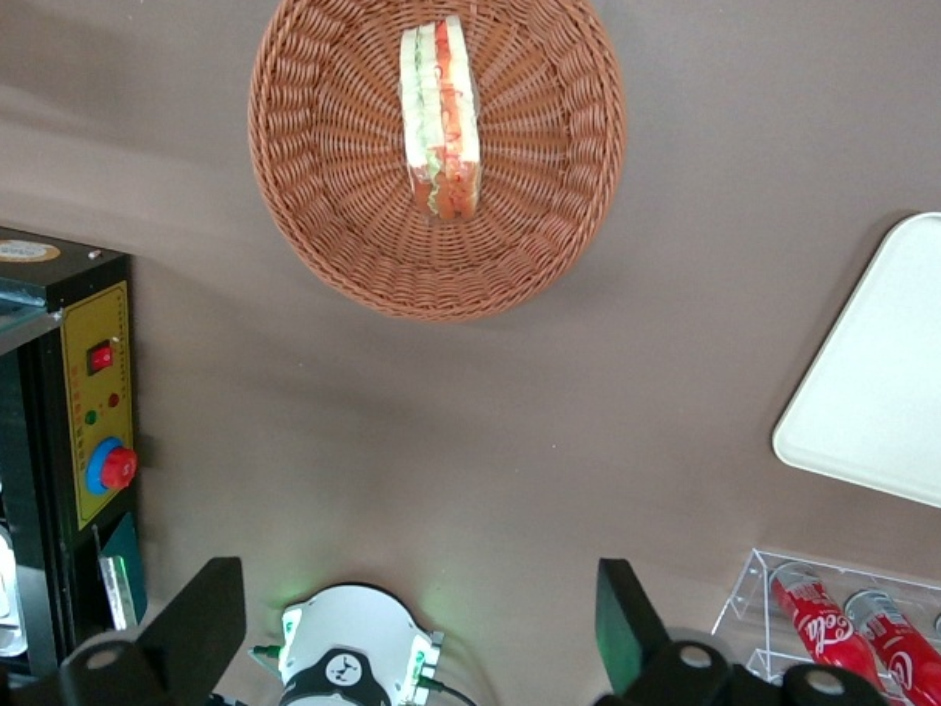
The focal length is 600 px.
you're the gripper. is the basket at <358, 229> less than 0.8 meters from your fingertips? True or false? True.
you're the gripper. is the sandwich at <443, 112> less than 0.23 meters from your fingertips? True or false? False.
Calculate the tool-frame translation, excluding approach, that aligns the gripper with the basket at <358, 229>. Left 0.086 meters and up 0.118 meters.
